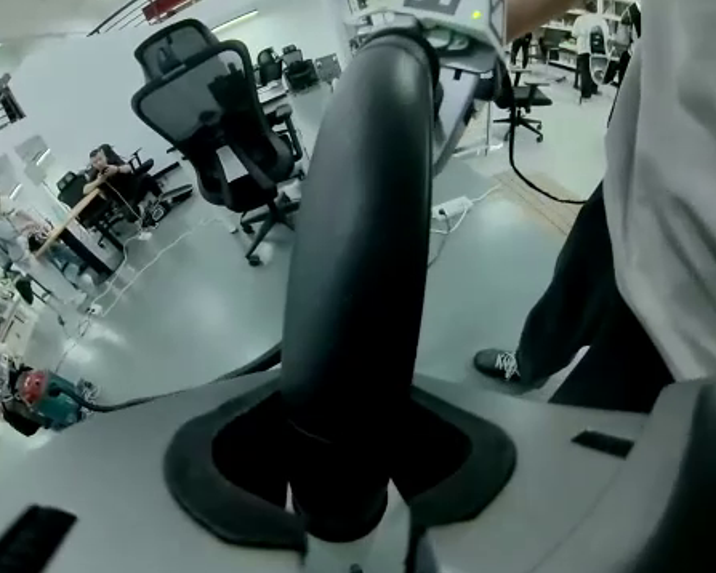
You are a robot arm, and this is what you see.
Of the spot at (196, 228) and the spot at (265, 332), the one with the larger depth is the spot at (196, 228).
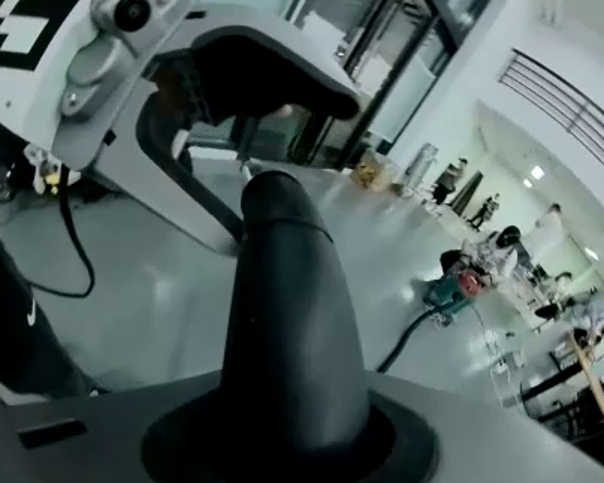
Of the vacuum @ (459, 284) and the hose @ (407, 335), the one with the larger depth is the vacuum.
